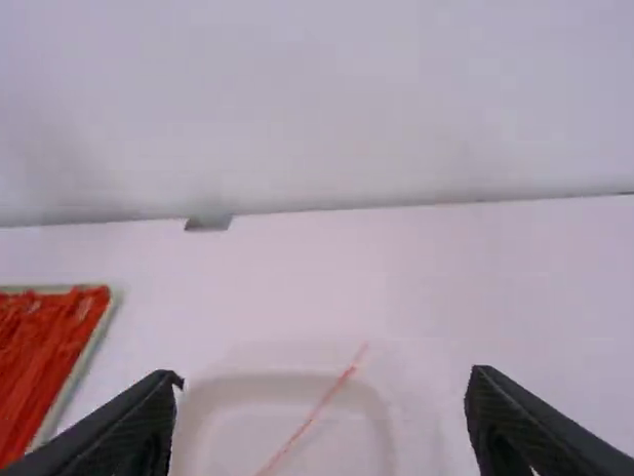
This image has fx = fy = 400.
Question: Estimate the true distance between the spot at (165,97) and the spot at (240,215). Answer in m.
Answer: 0.180 metres

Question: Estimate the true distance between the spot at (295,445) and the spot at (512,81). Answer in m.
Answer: 0.443 metres

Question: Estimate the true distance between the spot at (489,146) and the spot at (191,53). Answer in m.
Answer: 0.374 metres

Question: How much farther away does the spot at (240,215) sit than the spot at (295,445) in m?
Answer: 0.244 metres

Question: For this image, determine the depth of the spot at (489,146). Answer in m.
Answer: 0.505 metres

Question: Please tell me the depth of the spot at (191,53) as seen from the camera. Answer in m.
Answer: 0.453 metres

